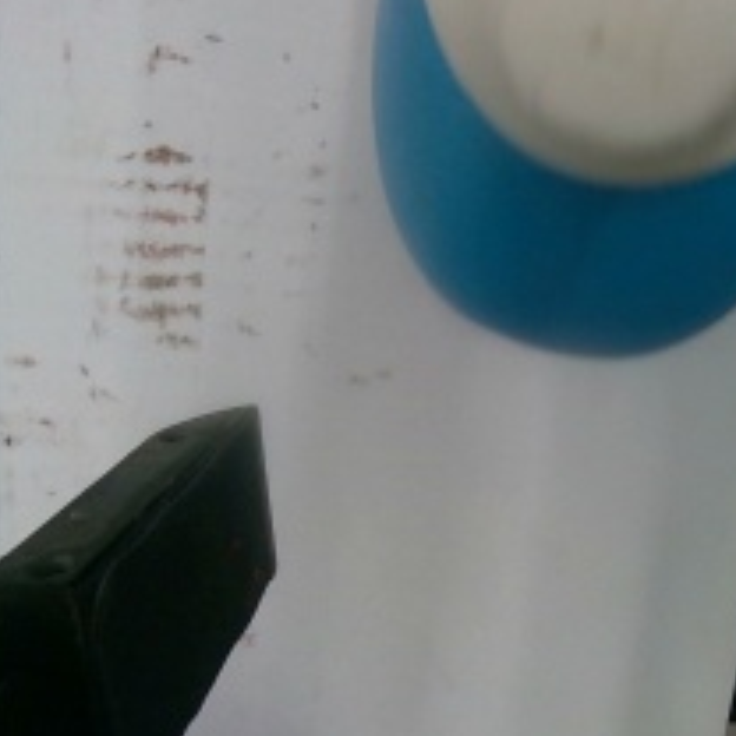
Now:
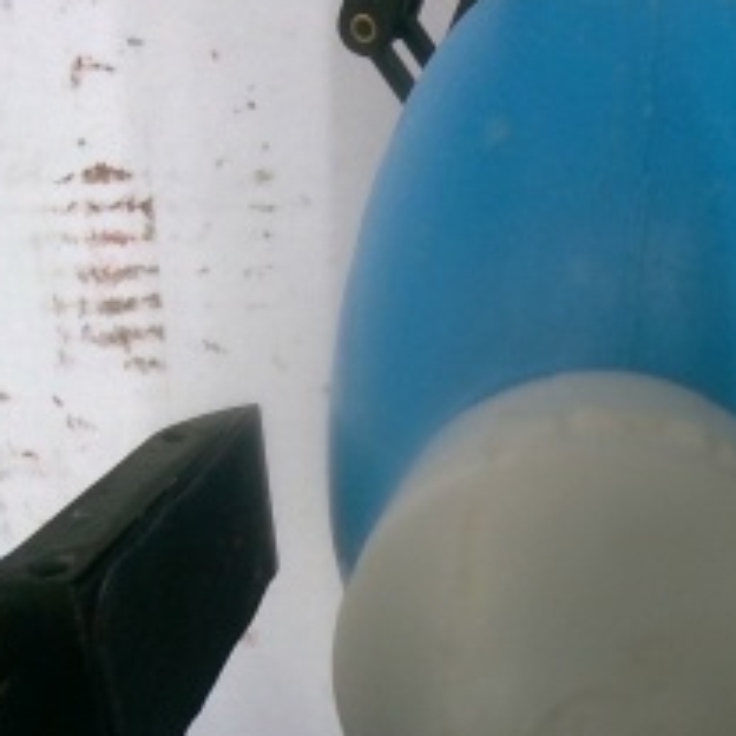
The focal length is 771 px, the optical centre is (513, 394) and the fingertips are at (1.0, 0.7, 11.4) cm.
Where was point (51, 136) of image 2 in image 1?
[120, 116]
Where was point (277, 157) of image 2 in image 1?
[332, 155]
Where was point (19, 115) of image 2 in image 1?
[92, 94]
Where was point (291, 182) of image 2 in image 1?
[342, 179]
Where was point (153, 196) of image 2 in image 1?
[210, 181]
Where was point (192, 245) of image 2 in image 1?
[240, 230]
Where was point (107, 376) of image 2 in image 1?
[138, 350]
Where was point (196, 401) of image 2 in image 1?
[223, 381]
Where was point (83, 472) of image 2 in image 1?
[99, 444]
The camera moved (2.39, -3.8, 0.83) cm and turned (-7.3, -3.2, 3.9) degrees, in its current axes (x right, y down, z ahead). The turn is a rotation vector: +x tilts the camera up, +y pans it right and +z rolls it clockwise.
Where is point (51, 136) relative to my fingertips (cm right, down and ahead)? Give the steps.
In image 1: (120, 116)
Lens distortion: small
Without the rotation = (120, 116) rotated by (7.3, 3.2, -3.9) degrees = (132, 36)
Disparity in y = 36 − 136 = -100 px
Pixels from centre = 36 − 394 = -358 px
Depth = (focal length × move down − pixels from centre × move ahead) / disparity = (771 × (-3.8) − (-358) × 0.83) / (-100) = (-2929.8 − (-297.14)) / (-100) = -2632.66 / (-100) = 26.3 cm
Right of the camera ≈ -16.0 cm
Down from the camera ≈ -8.9 cm
Offset = (right, down, depth) − fingertips = (-16.0, -8.9, 26.3) − (1.0, 0.7, 11.4) = (-17.0, -9.6, 14.9) cm
Between the fingers? no
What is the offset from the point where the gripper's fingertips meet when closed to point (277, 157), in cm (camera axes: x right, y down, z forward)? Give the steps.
In image 1: (332, 155)
Lens distortion: small
Without the rotation = (332, 155) rotated by (7.3, 3.2, -3.9) degrees = (350, 58)
Disparity in y = 58 − 157 = -99 px
Pixels from centre = 58 − 394 = -336 px
Depth = (focal length × move down − pixels from centre × move ahead) / disparity = (771 × (-3.8) − (-336) × 0.83) / (-99) = (-2929.8 − (-278.88)) / (-99) = -2650.92 / (-99) = 26.8 cm
Right of the camera = (x − centre x) × depth / focal length = (277 − 513) × 26.8 / 771 = -8.2 cm
Down from the camera = (y − centre y) × depth / focal length = (157 − 394) × 26.8 / 771 = -8.2 cm
Offset = (right, down, depth) − fingertips = (-8.2, -8.2, 26.8) − (1.0, 0.7, 11.4) = (-9.2, -8.9, 15.4) cm
Between the fingers? no
